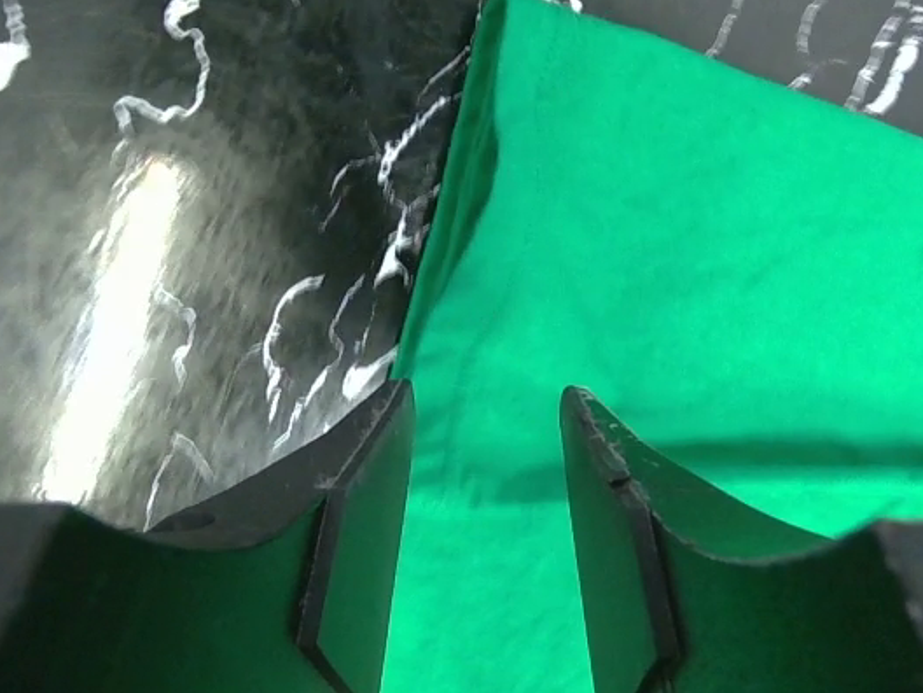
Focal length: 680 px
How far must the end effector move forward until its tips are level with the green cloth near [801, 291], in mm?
~67 mm
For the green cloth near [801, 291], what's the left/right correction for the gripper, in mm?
Right 101 mm
